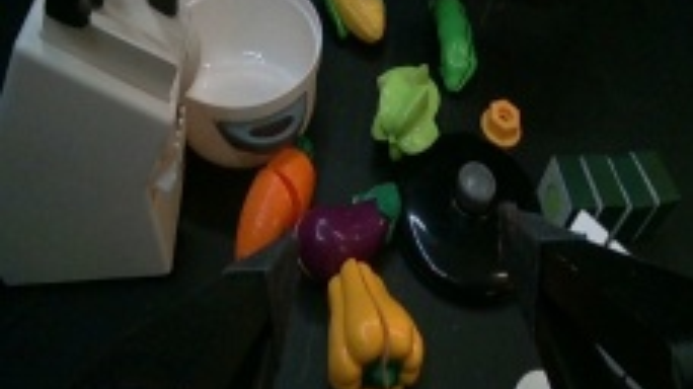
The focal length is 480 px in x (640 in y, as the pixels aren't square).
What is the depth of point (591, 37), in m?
0.49
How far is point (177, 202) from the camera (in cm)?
30.6
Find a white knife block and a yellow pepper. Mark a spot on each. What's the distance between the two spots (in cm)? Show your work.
White knife block: at (92, 129), depth ≈ 21.6 cm
Yellow pepper: at (378, 347), depth ≈ 24.0 cm
Difference in the image plane ≈ 15.4 cm
Depth difference = 24.0 - 21.6 = 2.4 cm
Distance = sqrt(difference in the image plane^2 + depth difference^2) = sqrt(15.4^2 + 2.4^2) = 15.6 cm
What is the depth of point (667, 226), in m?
0.37
